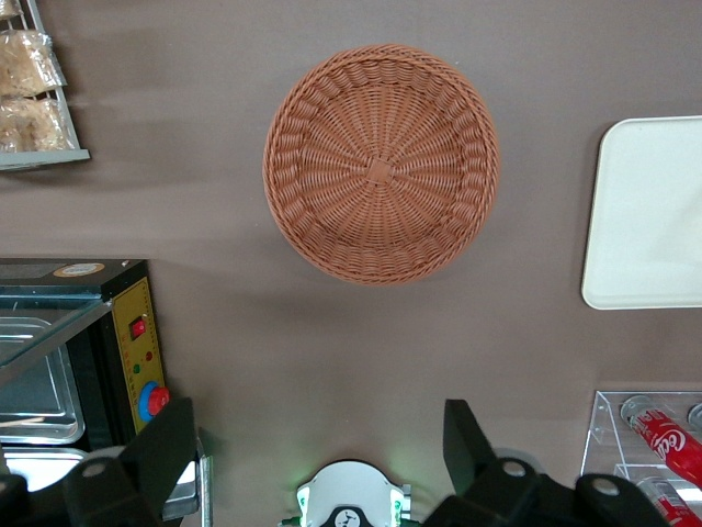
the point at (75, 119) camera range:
57.7 cm
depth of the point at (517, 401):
68.6 cm
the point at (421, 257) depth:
58.0 cm
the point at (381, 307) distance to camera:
64.5 cm
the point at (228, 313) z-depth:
65.8 cm
